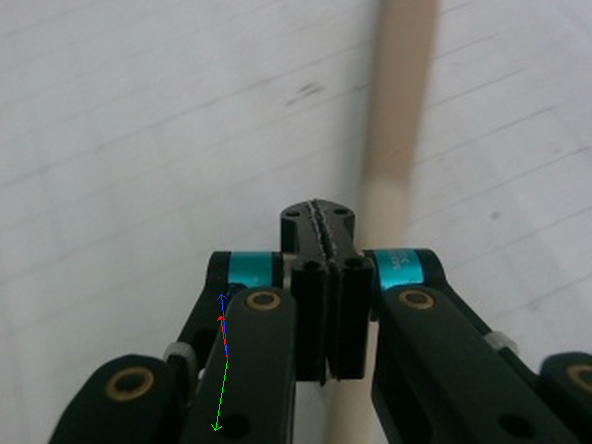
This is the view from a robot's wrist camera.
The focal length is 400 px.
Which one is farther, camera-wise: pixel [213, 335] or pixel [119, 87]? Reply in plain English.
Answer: Pixel [119, 87] is further away.
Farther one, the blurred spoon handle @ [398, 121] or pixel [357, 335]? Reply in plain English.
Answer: The blurred spoon handle @ [398, 121] is the farther one.
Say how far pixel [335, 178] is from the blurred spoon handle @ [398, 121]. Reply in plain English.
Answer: Best guess: 34 mm.
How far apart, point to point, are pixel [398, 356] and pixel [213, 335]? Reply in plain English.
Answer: Just about 33 mm.
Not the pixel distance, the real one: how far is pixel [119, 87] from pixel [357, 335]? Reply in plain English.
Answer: 146 mm or so.
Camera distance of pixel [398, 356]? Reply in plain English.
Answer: The depth is 66 mm.
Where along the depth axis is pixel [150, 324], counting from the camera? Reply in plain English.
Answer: 134 mm from the camera.
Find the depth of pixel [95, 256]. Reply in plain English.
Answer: Maybe 143 mm.
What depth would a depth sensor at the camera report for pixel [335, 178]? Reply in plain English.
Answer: I'd say 148 mm.
